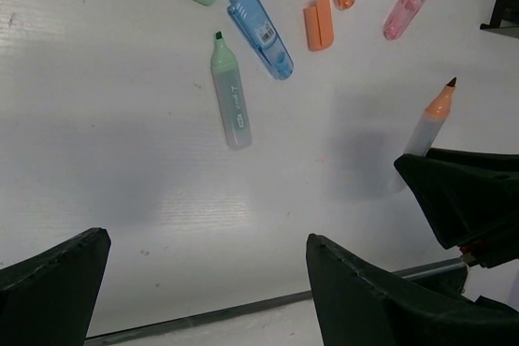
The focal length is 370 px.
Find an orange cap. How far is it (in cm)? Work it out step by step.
Pixel: (318, 14)
Edges: (305, 25), (332, 22)
Apparent span = √((332 - 305)² + (25 - 22)²) = 27 px
Real span ≈ 2.5 cm
Depth = focal length × real span / apparent span = 370 × 2.5 / 27 = 34.3 cm
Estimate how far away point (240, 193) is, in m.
0.38
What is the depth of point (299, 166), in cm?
39.9
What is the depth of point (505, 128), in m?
0.56
